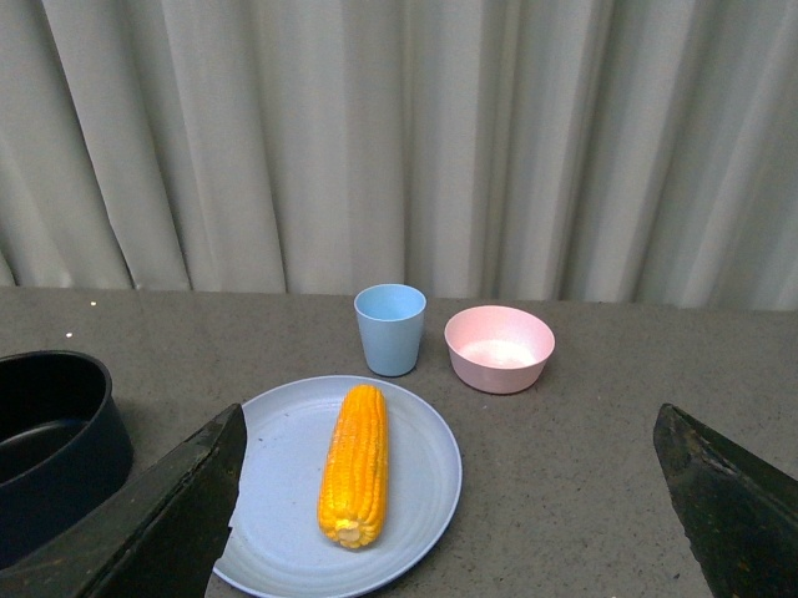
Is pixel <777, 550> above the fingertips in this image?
no
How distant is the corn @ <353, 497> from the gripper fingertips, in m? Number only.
0.286
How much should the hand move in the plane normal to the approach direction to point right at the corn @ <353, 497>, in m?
left by 0.042, then down by 0.230
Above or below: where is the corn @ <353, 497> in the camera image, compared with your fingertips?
below
